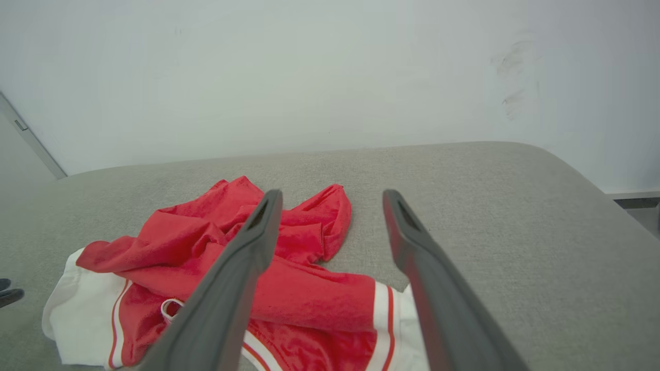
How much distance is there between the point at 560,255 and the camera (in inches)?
9.76

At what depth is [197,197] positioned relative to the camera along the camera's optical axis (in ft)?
1.304

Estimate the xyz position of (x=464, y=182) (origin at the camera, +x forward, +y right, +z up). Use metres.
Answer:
(0.360, 0.196, -0.001)

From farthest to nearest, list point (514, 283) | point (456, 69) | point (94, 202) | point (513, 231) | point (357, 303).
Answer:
1. point (456, 69)
2. point (94, 202)
3. point (513, 231)
4. point (514, 283)
5. point (357, 303)

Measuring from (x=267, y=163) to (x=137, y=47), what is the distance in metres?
0.468

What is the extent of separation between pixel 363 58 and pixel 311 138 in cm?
23.4

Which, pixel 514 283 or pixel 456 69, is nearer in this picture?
pixel 514 283

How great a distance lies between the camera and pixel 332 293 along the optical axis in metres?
0.192

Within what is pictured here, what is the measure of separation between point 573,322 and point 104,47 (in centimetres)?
97.0

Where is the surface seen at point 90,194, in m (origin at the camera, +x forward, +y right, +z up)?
(0.467, -0.457, -0.026)

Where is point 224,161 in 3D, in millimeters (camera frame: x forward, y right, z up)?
(515, -213, 41)

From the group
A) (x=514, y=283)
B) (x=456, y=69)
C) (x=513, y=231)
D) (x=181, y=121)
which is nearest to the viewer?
(x=514, y=283)

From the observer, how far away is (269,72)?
59.6 cm

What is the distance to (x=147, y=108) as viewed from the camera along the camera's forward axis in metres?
0.683

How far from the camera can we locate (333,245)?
27.2cm

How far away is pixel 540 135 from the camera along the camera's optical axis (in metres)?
0.616

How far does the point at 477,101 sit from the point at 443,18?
0.663 ft

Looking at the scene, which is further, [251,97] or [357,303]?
[251,97]

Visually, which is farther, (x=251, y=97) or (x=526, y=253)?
(x=251, y=97)

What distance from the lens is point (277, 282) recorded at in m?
0.203

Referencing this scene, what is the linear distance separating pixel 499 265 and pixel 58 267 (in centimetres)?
52.9

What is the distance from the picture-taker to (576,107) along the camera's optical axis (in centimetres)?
56.7

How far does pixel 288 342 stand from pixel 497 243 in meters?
0.234
